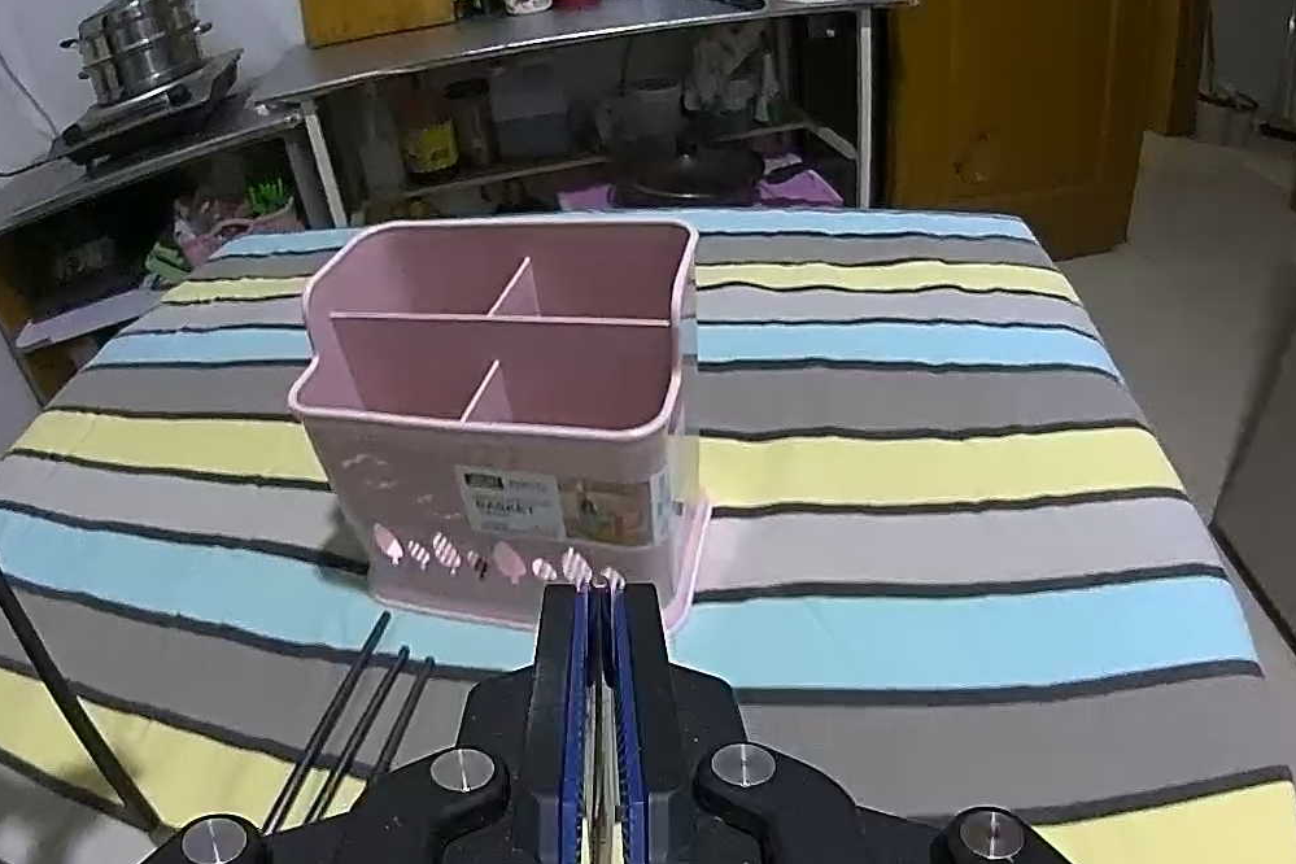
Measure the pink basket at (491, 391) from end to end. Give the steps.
Real span ≈ 16.7 cm
Edges: (497, 222), (499, 621)
Apparent span = √((499 - 497)² + (621 - 222)²) = 399 px
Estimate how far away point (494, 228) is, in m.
0.323
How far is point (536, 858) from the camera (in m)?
0.069
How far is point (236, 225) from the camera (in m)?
1.265
